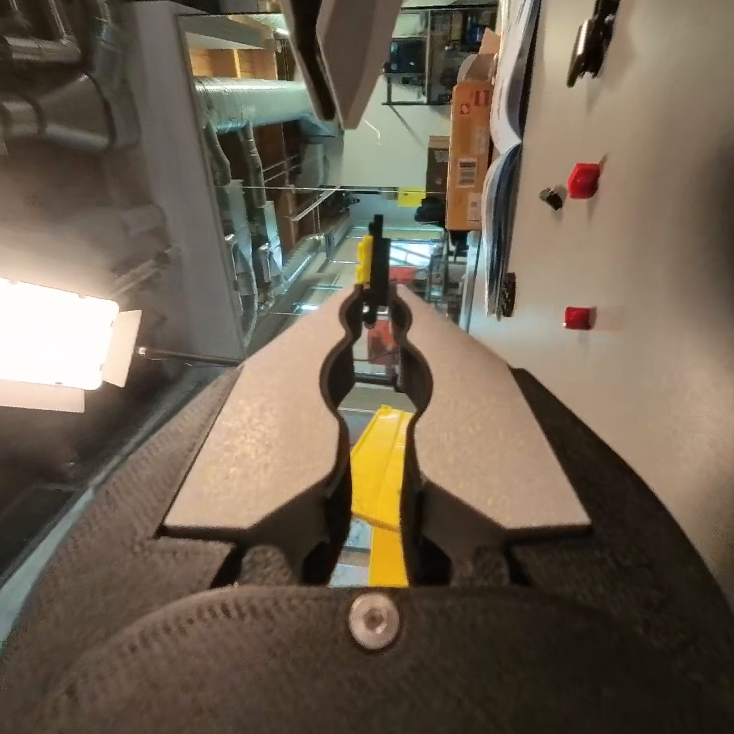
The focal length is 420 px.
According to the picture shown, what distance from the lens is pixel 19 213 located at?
91.80 inches

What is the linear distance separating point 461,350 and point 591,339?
0.071 m

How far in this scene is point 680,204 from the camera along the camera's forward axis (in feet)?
0.311

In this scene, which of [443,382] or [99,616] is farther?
[443,382]

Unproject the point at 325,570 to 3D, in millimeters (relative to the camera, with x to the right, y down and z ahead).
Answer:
(-25, 130, 291)

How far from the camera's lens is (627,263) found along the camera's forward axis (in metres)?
0.120

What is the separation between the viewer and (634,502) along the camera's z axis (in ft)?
0.226

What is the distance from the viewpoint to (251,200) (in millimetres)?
4533

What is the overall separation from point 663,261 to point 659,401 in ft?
0.114

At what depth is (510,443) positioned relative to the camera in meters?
0.079

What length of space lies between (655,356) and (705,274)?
0.99 inches

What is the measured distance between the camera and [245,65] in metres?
4.414

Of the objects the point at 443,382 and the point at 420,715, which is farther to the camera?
the point at 443,382

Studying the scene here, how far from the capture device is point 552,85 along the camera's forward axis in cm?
21.6

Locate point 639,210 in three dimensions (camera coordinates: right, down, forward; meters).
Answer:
(0.078, -0.045, 0.115)

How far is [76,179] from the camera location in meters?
2.662

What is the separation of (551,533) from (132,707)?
0.056m

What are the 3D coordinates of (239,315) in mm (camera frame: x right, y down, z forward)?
(-1066, -464, 3610)

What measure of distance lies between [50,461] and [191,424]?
10.428 ft

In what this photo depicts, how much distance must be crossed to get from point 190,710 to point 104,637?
0.054ft
